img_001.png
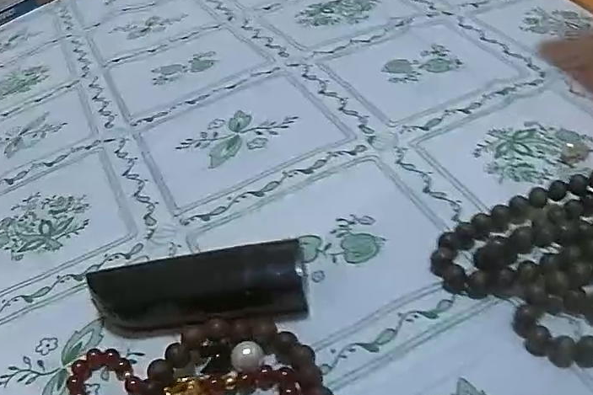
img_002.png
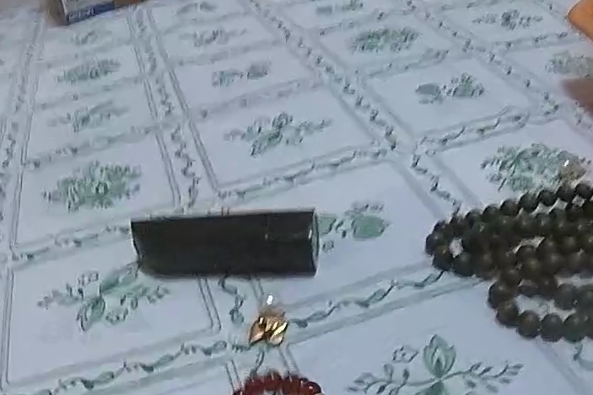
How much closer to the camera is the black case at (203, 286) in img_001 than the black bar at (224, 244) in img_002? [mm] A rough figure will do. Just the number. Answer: 39
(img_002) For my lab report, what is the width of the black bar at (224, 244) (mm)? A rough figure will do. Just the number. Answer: 25
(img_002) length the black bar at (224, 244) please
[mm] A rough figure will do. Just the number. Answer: 73
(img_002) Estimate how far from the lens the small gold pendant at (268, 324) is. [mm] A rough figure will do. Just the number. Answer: 219
